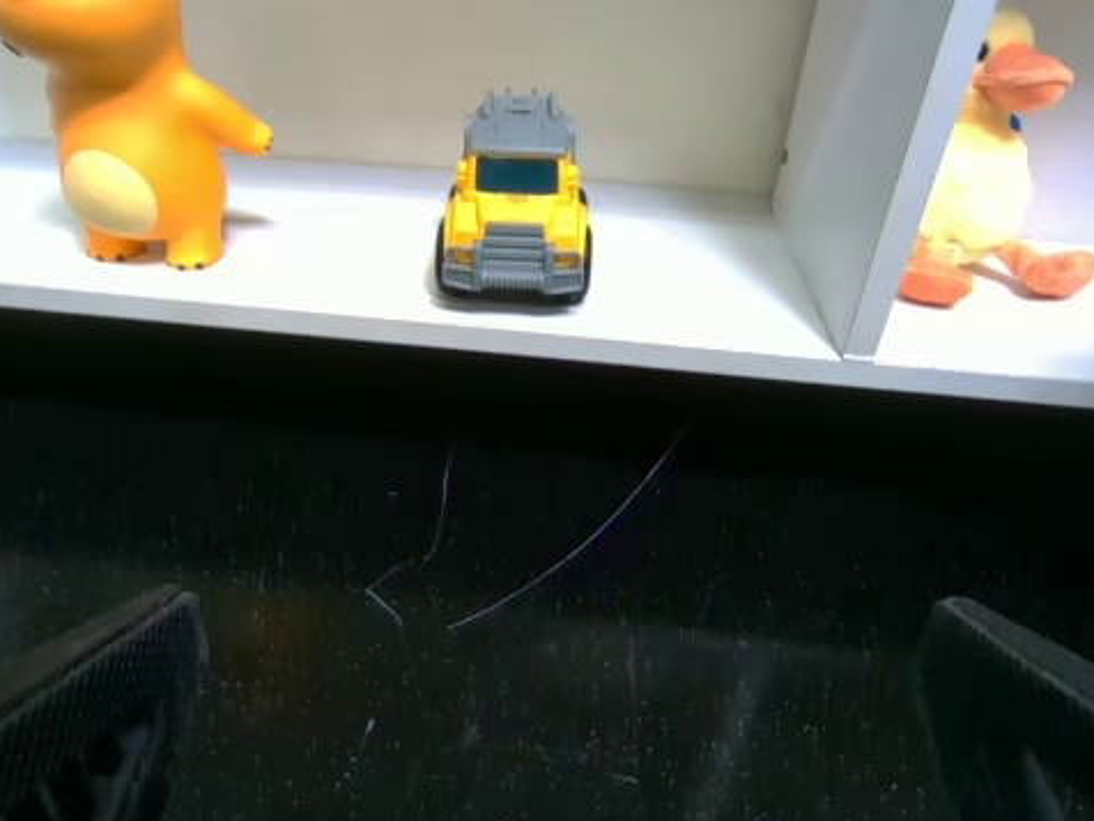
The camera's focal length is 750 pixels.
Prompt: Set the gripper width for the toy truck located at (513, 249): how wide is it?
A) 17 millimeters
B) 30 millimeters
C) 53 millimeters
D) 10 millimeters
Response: C

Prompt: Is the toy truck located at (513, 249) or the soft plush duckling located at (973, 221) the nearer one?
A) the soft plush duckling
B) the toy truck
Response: B

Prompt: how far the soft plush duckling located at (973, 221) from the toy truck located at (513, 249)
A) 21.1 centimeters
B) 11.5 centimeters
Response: A

